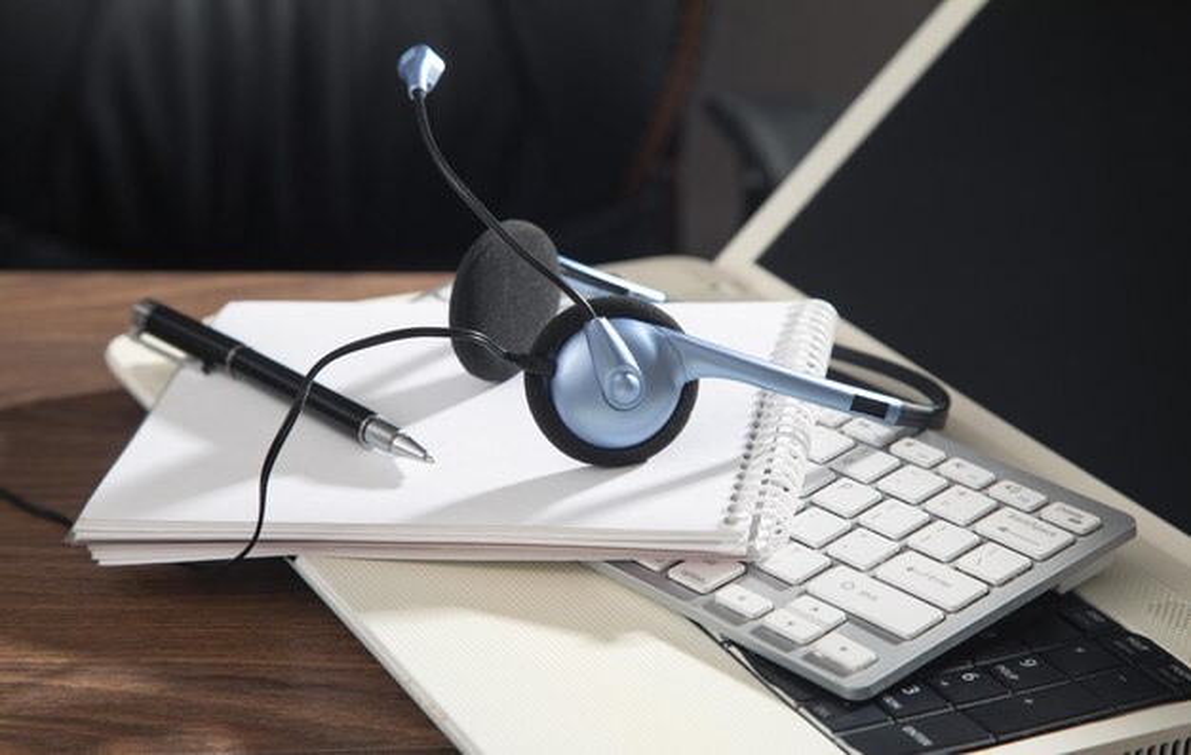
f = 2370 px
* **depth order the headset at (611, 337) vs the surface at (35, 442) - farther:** the surface at (35, 442)
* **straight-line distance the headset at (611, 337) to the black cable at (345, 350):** 0.094 meters
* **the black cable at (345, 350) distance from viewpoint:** 0.809 meters
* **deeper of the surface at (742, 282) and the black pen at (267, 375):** the surface at (742, 282)
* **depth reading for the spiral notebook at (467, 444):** 0.826 meters
